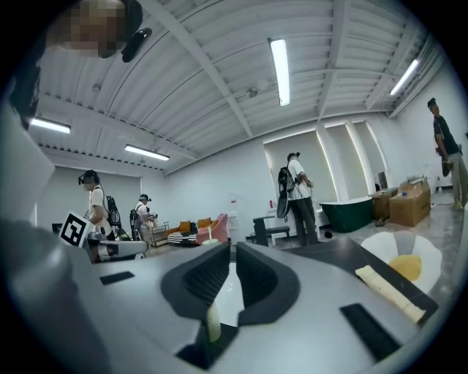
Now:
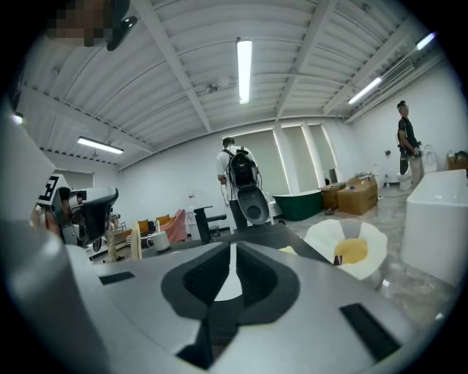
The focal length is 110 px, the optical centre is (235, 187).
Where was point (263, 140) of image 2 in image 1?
[307, 143]
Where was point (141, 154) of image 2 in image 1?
[186, 161]
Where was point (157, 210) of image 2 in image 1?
[200, 213]
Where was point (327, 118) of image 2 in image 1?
[370, 114]
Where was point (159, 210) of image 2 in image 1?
[202, 212]
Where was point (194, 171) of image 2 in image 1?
[236, 176]
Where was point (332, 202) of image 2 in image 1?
[383, 211]
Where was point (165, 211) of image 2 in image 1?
[208, 214]
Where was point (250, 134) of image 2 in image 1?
[292, 136]
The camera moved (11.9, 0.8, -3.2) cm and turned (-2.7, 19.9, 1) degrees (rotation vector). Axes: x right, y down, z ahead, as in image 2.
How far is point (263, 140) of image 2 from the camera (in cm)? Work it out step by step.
Match in image 1: (307, 143)
Lens distortion: too large to triangulate
Depth by eye ~ 298.7 cm
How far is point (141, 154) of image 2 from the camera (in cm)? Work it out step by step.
Match in image 1: (186, 161)
Lens distortion: too large to triangulate
Depth by eye ~ 281.6 cm
